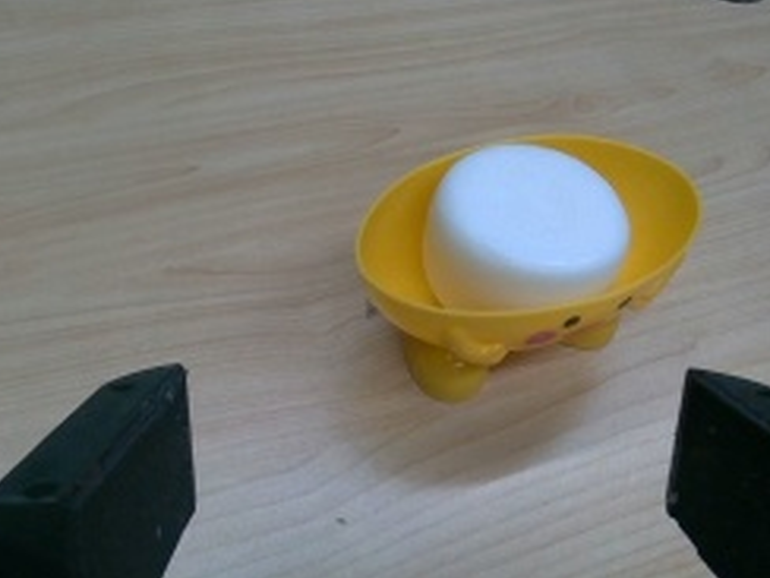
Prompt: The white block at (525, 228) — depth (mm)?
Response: 209 millimetres

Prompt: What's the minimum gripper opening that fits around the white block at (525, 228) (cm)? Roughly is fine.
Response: 6 centimetres

